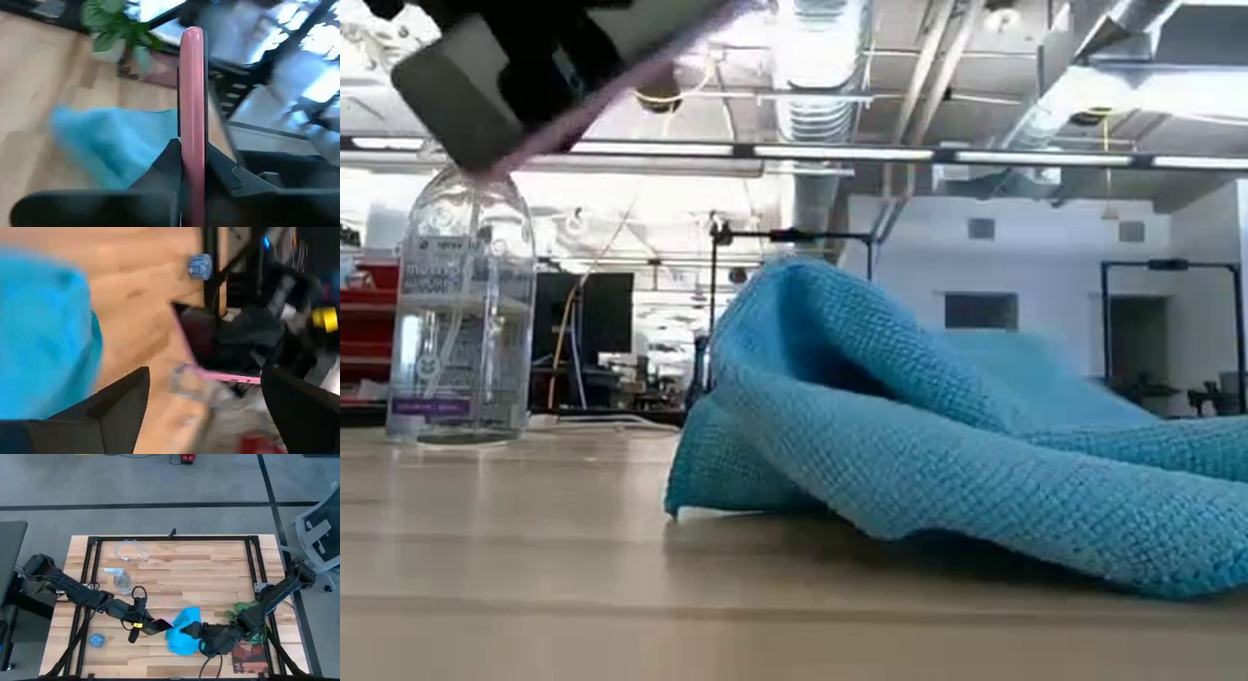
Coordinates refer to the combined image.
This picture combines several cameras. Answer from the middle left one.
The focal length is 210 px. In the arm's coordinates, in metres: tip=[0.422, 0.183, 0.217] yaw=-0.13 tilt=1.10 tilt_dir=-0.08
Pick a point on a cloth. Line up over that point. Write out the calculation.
Cloth: pixel (39, 335)
Spot straight below the gripper: (29, 332)
Gap right in the picture ≈ 0.008 m
Gap up in the picture ≈ -0.004 m
Picture right, in the arm's axes = (cos(yaw), sin(yaw)) = (cos(-0.13), sin(-0.13)) = (0.992, -0.130)
Picture up, in the arm's axes = (-sin(yaw), cos(yaw)) = (0.130, 0.992)
Move = gap right × picture right + gap up × picture up = 0.008 × (0.992, -0.130) + (-0.004) × (0.130, 0.992) = (0.007, -0.005) m
Goal = tip + move = (0.422, 0.183) + (0.007, -0.005) = (0.429, 0.178) m
Length of the move = √(0.007² + (-0.005)²) = 0.009 m
Lined up before the move (within 0.02 m)? 0.009 < 0.02, so yes
